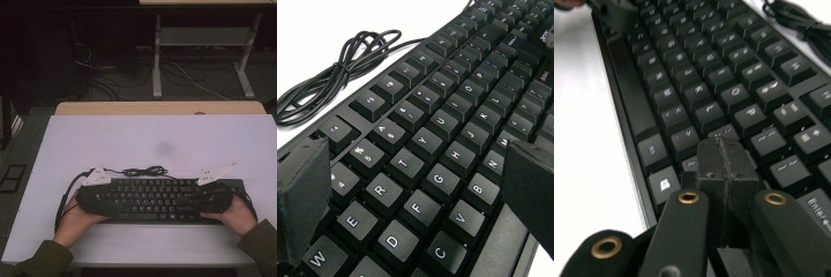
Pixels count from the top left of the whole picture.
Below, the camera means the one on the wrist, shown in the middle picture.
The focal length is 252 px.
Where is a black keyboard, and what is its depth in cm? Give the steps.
Location: (449, 133)
Edge pixels: (387, 68), (531, 259)
Size in the image = √((531 − 387)² + (259 − 68)²) = 239 px
Physical size ≈ 13.8 cm
Depth = focal length × physical size ÷ size in the image = 252 × 13.8 ÷ 239 = 14.6 cm
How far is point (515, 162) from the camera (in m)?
0.09
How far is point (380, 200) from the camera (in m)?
0.12
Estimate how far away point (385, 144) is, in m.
0.14
